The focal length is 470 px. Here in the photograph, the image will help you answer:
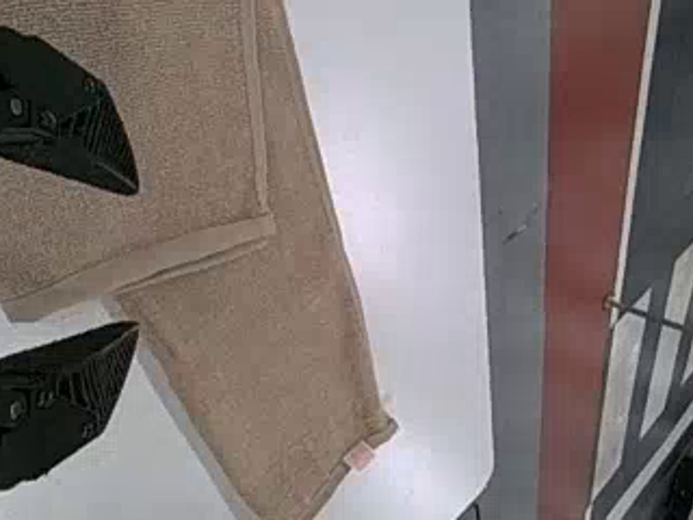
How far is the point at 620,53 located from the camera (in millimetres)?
2313

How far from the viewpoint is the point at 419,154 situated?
16.37 inches

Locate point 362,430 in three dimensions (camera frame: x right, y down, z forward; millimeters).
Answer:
(15, 166, 462)

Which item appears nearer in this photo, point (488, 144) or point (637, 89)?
point (488, 144)

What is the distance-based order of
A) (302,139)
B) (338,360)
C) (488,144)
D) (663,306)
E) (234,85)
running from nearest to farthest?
1. (234,85)
2. (302,139)
3. (338,360)
4. (488,144)
5. (663,306)

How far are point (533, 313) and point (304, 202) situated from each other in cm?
244.5

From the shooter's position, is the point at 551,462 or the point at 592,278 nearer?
the point at 592,278

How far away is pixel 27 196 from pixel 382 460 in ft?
1.50

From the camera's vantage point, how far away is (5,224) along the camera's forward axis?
8.33 inches

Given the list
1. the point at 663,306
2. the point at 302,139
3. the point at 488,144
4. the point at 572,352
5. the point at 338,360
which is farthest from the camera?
the point at 663,306

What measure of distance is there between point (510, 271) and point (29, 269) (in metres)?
2.23

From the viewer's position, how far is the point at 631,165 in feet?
9.10

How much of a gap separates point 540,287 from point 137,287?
8.192 ft

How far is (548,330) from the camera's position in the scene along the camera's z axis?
2726 millimetres

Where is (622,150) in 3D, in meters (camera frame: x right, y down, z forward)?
(1.475, -0.589, 2.647)

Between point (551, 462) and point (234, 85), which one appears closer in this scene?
point (234, 85)

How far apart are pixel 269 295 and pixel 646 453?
6003mm

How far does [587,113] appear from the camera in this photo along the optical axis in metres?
2.28

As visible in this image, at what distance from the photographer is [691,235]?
3877mm

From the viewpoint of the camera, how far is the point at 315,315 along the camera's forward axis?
1.251ft

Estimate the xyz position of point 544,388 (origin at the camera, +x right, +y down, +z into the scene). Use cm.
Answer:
(118.4, 77.8, 293.8)

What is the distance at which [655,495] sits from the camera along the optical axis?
6.10m

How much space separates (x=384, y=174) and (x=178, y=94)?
0.19 metres
